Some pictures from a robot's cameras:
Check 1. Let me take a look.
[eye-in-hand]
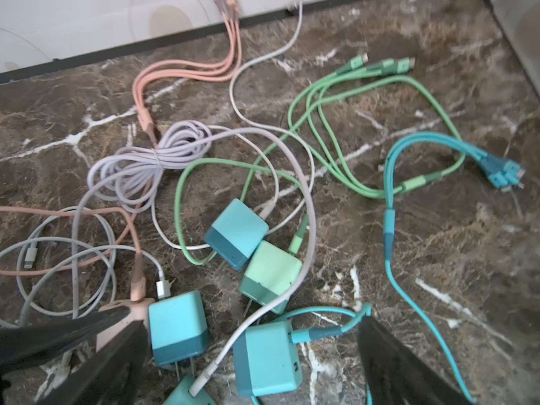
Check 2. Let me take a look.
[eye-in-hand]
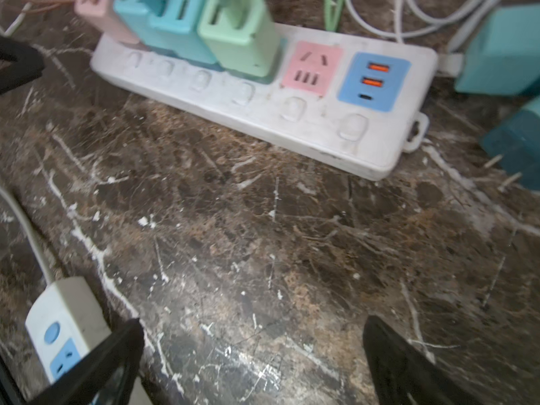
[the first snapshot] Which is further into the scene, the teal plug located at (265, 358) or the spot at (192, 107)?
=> The spot at (192, 107).
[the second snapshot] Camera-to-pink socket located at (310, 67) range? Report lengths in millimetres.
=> 163 mm.
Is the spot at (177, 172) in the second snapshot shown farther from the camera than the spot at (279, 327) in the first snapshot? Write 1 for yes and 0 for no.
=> 1
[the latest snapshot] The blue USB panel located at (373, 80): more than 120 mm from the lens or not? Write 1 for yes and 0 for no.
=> 1
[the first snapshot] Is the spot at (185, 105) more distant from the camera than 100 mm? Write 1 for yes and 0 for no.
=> 1
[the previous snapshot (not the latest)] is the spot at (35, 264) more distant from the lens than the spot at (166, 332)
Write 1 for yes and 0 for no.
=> 1
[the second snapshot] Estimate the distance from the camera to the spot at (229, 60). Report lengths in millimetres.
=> 152 mm.
